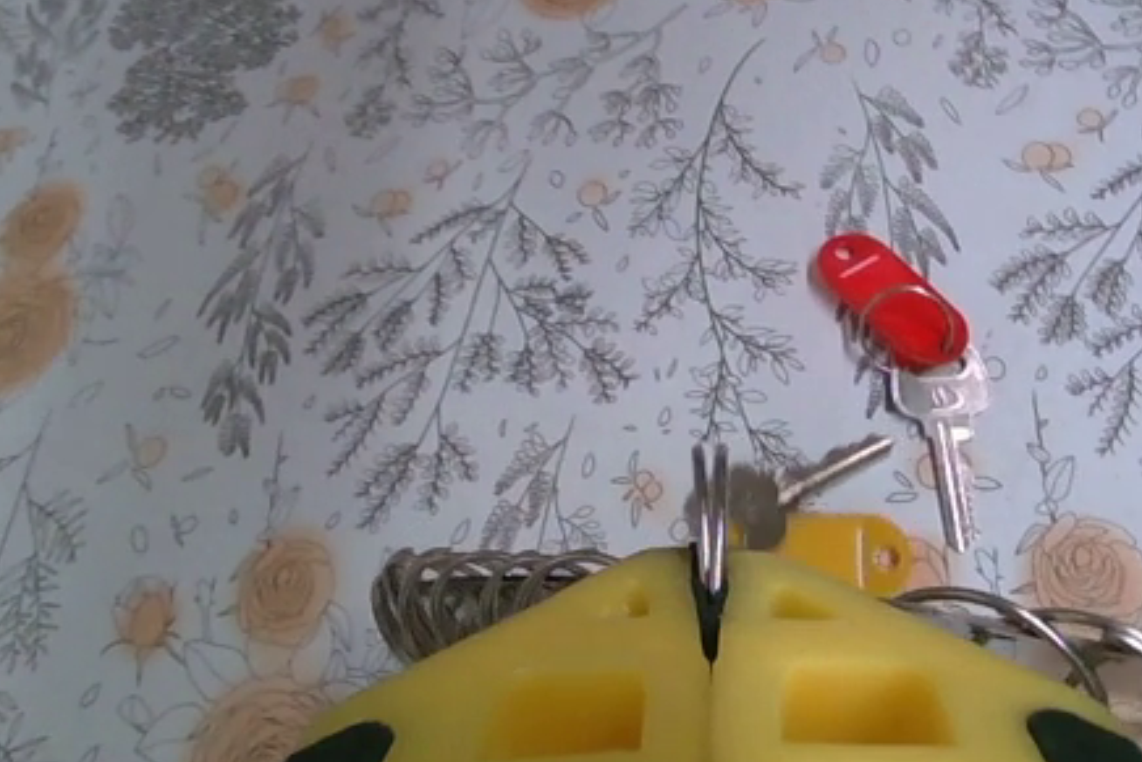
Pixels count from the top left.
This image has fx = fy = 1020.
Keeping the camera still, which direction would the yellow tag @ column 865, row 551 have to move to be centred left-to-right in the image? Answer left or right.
left
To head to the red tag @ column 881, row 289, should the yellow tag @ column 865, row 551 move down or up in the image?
up
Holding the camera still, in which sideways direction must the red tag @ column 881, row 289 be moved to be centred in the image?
left
